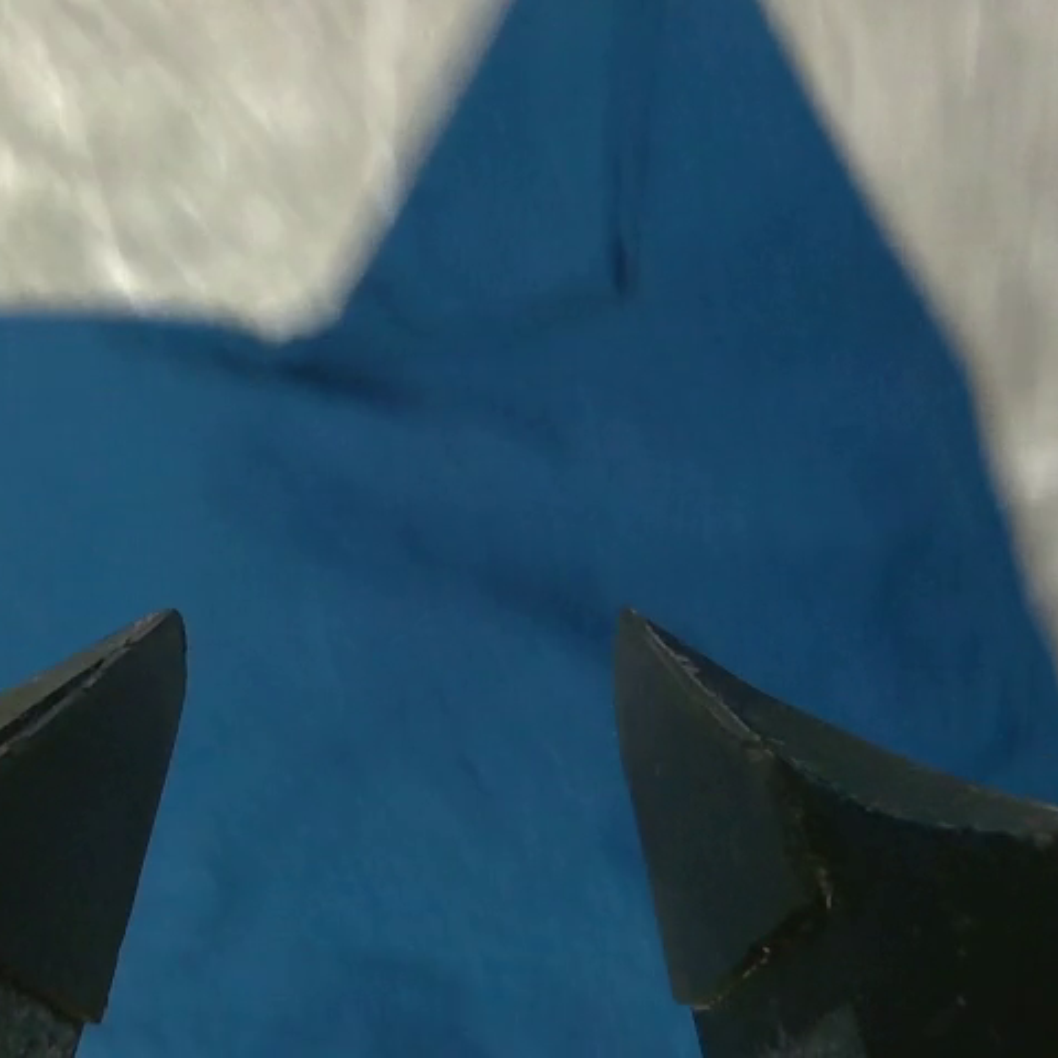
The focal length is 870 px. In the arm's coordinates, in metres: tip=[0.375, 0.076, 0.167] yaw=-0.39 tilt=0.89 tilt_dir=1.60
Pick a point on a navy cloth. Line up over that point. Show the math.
Navy cloth: pixel (635, 364)
Spot straight below the gripper: (622, 548)
Offset right in the image ≈ 0.004 m
Offset up in the image ≈ 0.059 m
Image right, in the arm's axes = (cos(yaw), sin(yaw)) = (cos(-0.39), sin(-0.39)) = (0.925, -0.380)
Image up, in the arm's axes = (-sin(yaw), cos(yaw)) = (0.380, 0.925)
Move = offset right × image right + offset up × image up = 0.004 × (0.925, -0.380) + 0.059 × (0.380, 0.925) = (0.026, 0.053) m
New position = tip + move = (0.375, 0.076) + (0.026, 0.053) = (0.401, 0.129) m
Length of the move = √(0.026² + 0.053²) = 0.059 m
Lined up already (within 0.02 m)? 0.059 ≥ 0.02, so no
